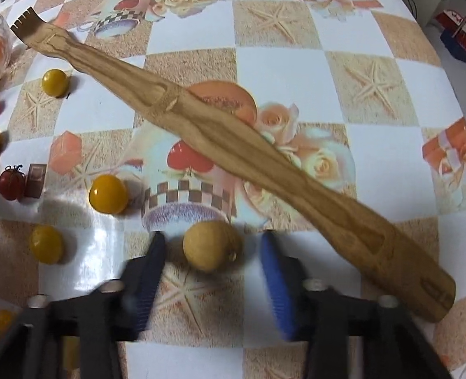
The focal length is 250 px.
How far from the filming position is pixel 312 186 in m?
0.127

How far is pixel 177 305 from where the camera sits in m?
0.122

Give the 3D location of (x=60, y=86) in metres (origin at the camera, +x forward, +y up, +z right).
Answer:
(0.146, 0.077, -0.128)

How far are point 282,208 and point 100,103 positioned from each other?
0.138m

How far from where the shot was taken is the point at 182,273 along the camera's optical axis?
126 mm

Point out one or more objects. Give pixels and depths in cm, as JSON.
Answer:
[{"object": "checked tablecloth", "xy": [300, 17], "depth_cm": 16.7}, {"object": "wooden back scratcher", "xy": [218, 136], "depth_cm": 13.3}]

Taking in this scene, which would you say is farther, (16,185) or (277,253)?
(16,185)

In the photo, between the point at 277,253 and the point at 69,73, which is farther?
the point at 69,73

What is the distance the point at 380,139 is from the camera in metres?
0.142

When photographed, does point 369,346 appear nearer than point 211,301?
Yes

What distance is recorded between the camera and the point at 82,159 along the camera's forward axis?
141mm

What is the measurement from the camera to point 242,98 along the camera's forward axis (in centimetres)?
14.9

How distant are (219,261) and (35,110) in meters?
0.186

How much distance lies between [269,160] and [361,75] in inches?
4.05

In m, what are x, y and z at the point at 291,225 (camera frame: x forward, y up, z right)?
(0.132, -0.019, 0.031)

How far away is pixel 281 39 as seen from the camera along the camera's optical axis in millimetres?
161

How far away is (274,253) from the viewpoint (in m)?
0.101

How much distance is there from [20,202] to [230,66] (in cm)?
17.9
